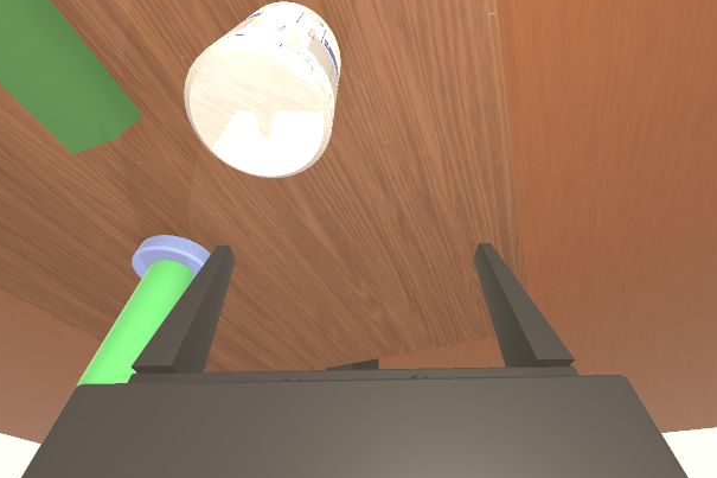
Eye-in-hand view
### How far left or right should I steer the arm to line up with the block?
left by 19.8 centimeters

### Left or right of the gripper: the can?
left

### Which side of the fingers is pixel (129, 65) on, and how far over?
left by 17.3 centimeters

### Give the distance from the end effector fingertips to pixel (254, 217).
about 24.5 centimeters

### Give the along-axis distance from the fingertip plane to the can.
about 6.3 centimeters

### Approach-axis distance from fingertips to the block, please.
about 13.4 centimeters

